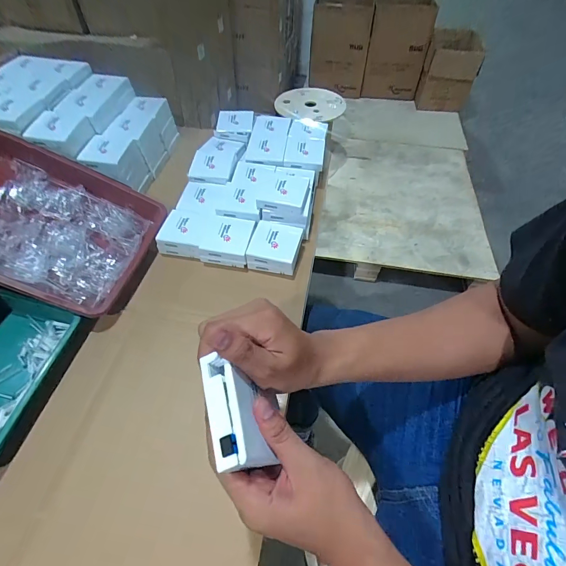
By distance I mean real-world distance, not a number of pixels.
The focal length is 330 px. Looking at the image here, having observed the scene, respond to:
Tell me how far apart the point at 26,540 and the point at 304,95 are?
164.5cm

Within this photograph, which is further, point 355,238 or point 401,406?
point 355,238

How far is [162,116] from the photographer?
2.416 feet

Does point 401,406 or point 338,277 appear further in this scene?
point 338,277

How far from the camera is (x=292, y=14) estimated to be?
1.57 meters

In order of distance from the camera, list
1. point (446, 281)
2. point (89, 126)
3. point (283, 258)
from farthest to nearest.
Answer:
point (446, 281)
point (89, 126)
point (283, 258)

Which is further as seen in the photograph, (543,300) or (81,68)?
(81,68)

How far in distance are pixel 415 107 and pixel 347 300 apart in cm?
157.2

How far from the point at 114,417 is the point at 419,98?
8.090 feet

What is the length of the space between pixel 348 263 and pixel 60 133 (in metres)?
1.12

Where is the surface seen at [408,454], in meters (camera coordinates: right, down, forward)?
(0.146, 0.200, 0.390)

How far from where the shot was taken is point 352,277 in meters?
1.53

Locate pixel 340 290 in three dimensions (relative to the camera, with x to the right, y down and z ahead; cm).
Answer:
(26.7, 3.3, 154.6)

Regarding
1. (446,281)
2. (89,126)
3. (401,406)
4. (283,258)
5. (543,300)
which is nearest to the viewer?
(543,300)

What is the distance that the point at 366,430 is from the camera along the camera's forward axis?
0.45 m

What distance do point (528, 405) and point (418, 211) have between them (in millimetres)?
1560

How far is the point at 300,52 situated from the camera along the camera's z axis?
2003 mm

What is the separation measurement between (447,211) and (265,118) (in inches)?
49.63

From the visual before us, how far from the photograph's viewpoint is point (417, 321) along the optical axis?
1.239 ft

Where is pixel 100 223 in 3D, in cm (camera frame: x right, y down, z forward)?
(-33.3, -10.8, 60.9)

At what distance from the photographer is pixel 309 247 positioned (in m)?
0.66

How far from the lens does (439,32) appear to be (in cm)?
217.8

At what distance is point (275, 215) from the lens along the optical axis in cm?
61.8
